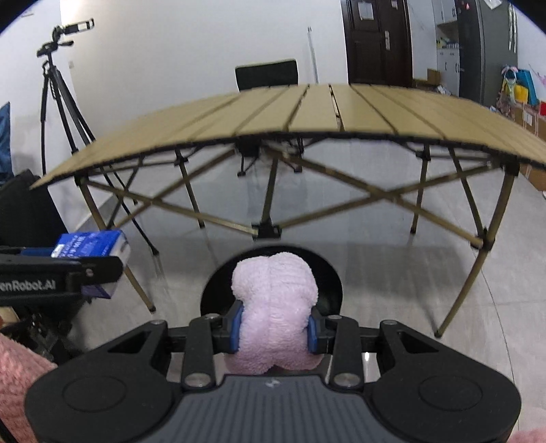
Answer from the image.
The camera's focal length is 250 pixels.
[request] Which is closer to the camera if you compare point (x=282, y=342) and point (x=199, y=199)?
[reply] Point (x=282, y=342), I think.
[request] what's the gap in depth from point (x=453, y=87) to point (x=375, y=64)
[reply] Around 62.3 centimeters deeper.
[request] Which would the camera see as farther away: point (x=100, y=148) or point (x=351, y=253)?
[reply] Point (x=351, y=253) lies farther out.
